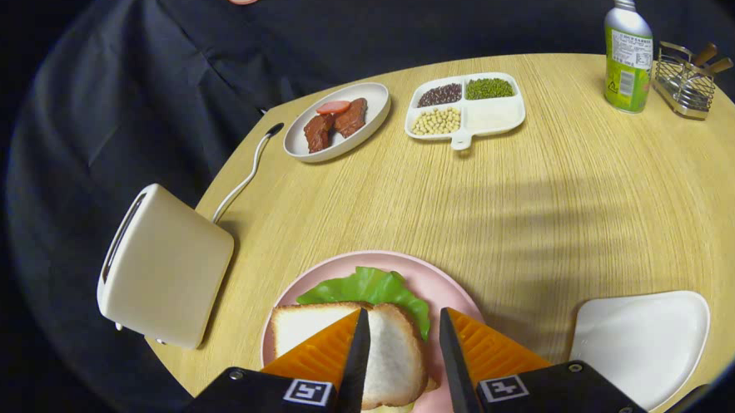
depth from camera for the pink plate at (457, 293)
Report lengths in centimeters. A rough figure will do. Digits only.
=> 17
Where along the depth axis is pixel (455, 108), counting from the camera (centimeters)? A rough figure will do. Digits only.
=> 33
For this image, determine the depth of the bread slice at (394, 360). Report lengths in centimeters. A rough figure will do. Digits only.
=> 14
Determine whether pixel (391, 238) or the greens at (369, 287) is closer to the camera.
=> greens at (369, 287)
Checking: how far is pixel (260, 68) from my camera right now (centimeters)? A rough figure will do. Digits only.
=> 83
